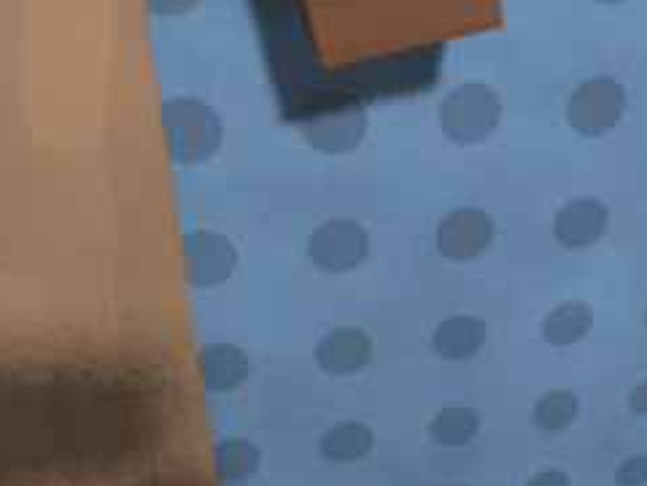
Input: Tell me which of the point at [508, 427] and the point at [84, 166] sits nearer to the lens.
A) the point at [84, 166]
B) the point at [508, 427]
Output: A)
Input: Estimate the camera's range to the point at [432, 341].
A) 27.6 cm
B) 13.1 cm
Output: A)
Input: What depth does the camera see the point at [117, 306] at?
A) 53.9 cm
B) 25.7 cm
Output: B)
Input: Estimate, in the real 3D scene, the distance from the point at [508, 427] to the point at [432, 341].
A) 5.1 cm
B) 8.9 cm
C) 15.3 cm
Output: A)
